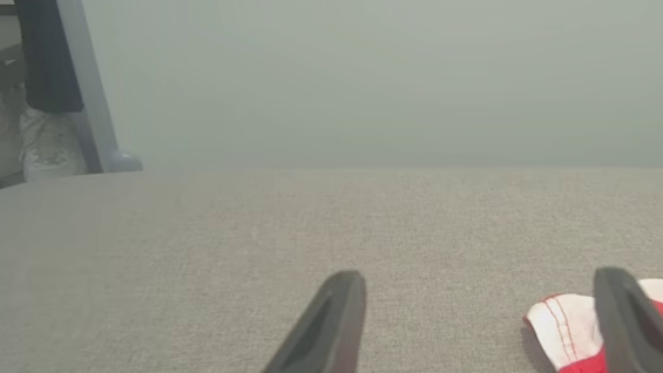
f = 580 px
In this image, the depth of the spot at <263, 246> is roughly 371 mm.
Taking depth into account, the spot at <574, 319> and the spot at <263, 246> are 192 mm apart.
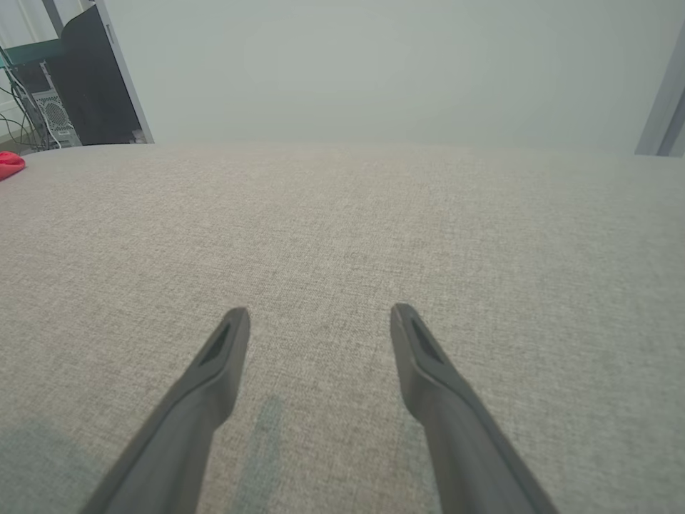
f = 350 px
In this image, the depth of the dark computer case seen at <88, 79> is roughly 1038 mm.
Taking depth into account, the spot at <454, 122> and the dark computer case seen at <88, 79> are 1136 mm apart.
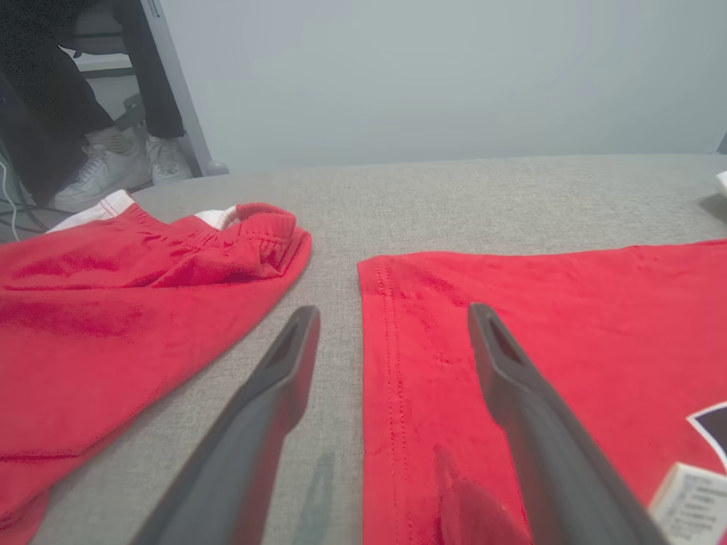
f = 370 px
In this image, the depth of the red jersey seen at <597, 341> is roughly 183 mm.
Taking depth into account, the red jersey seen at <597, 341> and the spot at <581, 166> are 236 mm apart.
